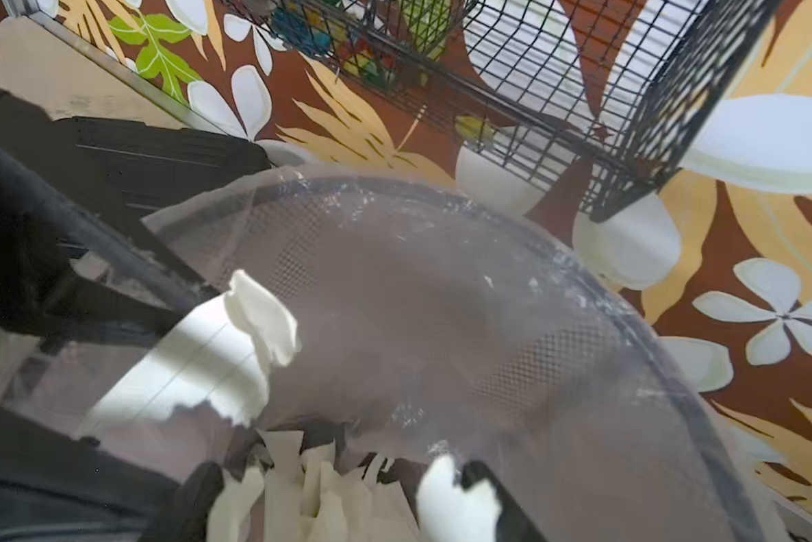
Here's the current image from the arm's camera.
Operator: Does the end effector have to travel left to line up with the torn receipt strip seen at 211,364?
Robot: Yes.
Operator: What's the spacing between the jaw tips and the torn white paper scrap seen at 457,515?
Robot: The torn white paper scrap seen at 457,515 is 25 millimeters away.
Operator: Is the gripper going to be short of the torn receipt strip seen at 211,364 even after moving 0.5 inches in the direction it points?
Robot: Yes.
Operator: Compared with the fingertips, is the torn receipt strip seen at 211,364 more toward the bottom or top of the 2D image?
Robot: The torn receipt strip seen at 211,364 is nearer the top of the 2D image than the fingertips.
